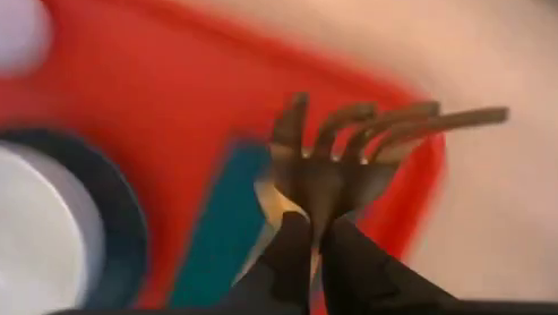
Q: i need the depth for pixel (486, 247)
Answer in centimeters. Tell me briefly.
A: From the viewpoint of this photo, pixel (486, 247) is 31.5 cm away.
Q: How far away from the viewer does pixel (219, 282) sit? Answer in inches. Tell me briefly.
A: The z-distance from the camera to pixel (219, 282) is 13.2 in.
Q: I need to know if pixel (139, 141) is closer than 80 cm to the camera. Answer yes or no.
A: Yes.
